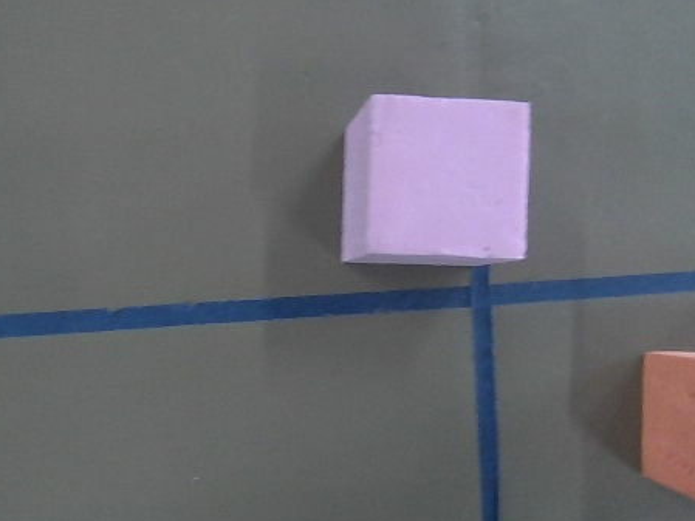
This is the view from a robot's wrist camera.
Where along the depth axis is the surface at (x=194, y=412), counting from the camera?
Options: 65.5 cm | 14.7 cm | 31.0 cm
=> 31.0 cm
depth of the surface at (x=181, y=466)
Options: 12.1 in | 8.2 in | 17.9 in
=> 12.1 in
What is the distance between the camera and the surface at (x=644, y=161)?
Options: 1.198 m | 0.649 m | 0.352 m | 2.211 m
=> 0.352 m
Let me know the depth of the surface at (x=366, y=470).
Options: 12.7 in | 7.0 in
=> 12.7 in
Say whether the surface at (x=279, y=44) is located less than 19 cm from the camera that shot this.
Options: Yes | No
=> No
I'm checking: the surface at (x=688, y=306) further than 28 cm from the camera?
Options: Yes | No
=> Yes
